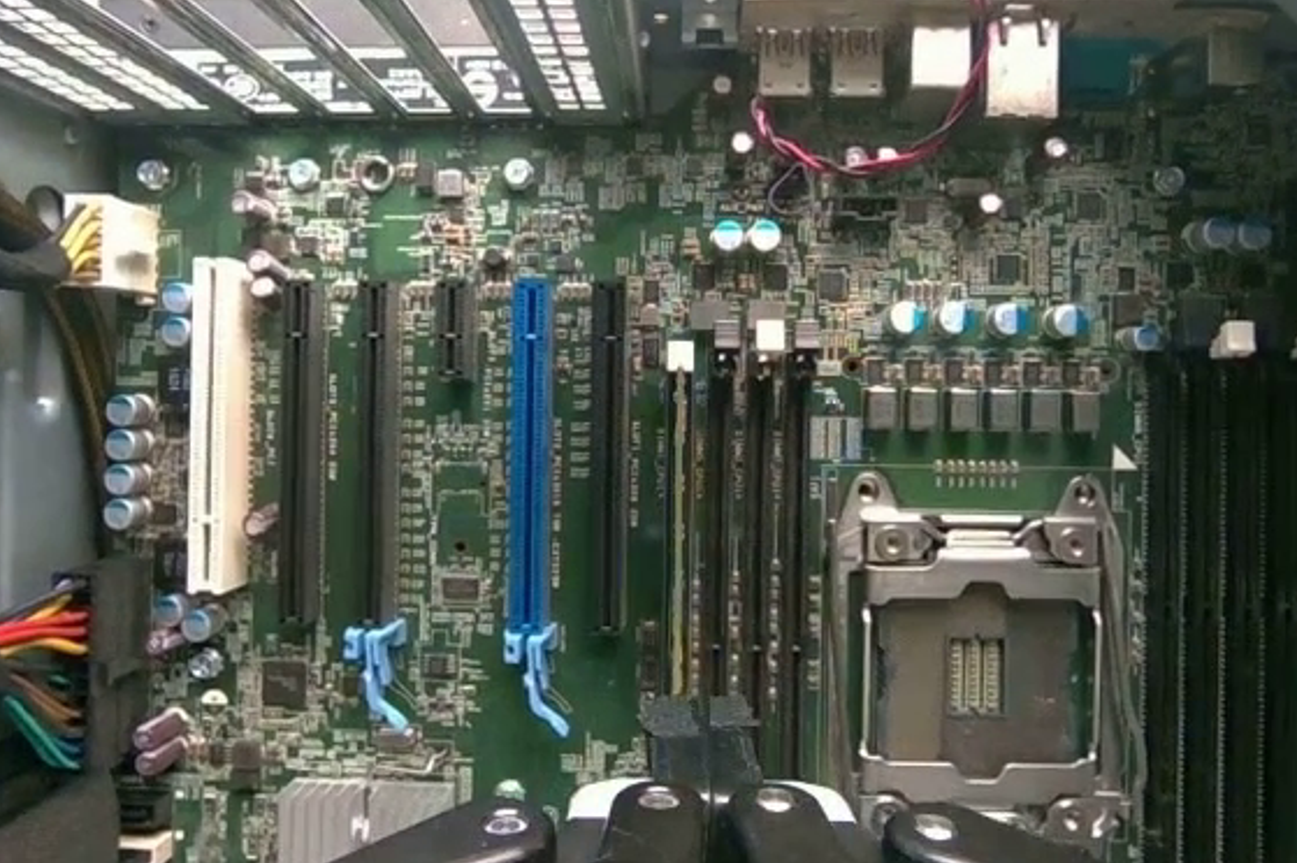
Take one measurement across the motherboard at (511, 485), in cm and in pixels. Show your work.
Actual size ≈ 28.4 cm
Edge pixels: (111, 500), (1197, 460)
Apparent size = √((1197 - 111)² + (500 - 460)²) = 1087 px
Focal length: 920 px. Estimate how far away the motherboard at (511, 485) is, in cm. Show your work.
Depth = focal length · actual size / apparent size = 920 · 28.4 / 1087 = 24.0 cm
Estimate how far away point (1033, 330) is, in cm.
23.9
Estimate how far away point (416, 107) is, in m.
0.234
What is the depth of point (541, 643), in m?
0.230
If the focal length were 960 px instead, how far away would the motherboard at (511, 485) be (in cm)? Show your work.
Depth = focal length · actual size / apparent size = 960 · 28.4 / 1087 = 25.1 cm
